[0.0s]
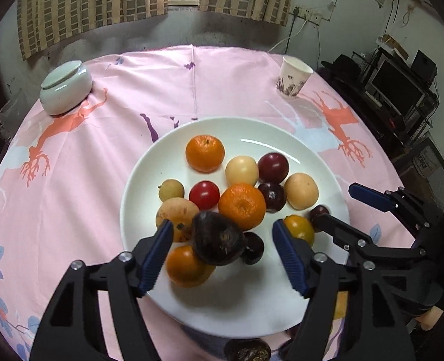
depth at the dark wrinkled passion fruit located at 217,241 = 5.0 inches.
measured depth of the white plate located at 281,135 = 9.3 inches.
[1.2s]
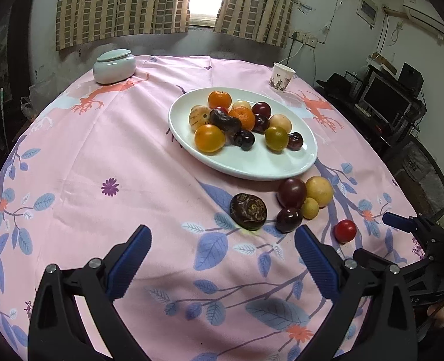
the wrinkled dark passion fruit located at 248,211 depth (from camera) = 7.4 inches.
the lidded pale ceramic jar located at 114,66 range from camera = 13.9 inches.
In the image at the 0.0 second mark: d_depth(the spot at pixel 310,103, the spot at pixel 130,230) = 7.9 inches.
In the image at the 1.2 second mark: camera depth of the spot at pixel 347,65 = 39.5 inches.
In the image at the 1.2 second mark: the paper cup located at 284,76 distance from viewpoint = 17.4 inches.
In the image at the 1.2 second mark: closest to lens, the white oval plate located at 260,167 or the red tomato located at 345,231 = The red tomato.
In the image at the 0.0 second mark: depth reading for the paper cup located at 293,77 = 11.9 inches.
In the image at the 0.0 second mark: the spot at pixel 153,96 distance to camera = 11.5 inches.
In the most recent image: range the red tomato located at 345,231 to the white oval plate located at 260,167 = 5.9 inches.
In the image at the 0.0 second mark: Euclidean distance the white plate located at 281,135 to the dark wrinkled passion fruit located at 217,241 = 6.9 inches.
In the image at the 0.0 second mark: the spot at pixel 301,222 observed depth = 6.3 inches.
